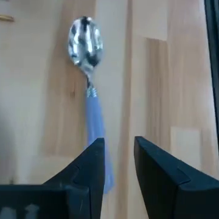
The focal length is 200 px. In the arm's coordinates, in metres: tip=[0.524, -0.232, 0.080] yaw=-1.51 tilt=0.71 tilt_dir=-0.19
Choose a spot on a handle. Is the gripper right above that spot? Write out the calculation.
Handle: at (97, 122)
Where the gripper would land: (95, 158)
Gap right in the image: about 0.001 m
Gap up in the image: about 0.032 m
Image right, in the arm's axes = (cos(yaw), sin(yaw)) = (cos(-1.51), sin(-1.51)) = (0.061, -0.998)
Image up, in the arm's axes = (-sin(yaw), cos(yaw)) = (0.998, 0.061)
Move = gap right * image right + gap up * image up = 0.001 * (0.061, -0.998) + 0.032 * (0.998, 0.061) = (0.032, 0.001) m
Goal = tip + move = (0.524, -0.232) + (0.032, 0.001) = (0.556, -0.231) m
Length of the move = sqrt(0.032^2 + 0.001^2) = 0.032 m
Lined up (within 0.02 m)? 0.032 >= 0.02, so no
